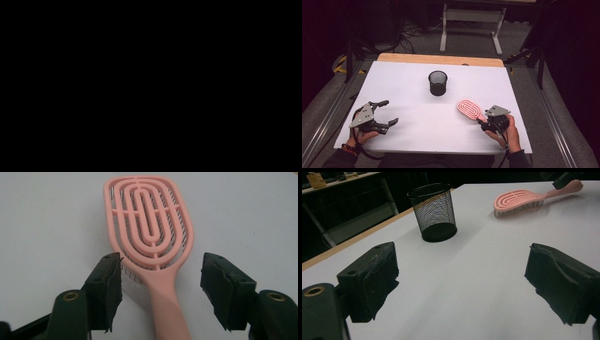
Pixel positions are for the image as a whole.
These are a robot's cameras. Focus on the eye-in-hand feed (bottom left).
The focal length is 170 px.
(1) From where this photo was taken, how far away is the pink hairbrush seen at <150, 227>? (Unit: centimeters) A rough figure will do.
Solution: The depth is 15 cm.
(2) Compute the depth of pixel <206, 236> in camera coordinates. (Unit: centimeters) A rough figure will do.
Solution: 20 cm.
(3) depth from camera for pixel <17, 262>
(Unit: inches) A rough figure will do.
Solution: It's about 6 in away.
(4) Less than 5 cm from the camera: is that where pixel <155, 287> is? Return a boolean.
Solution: false
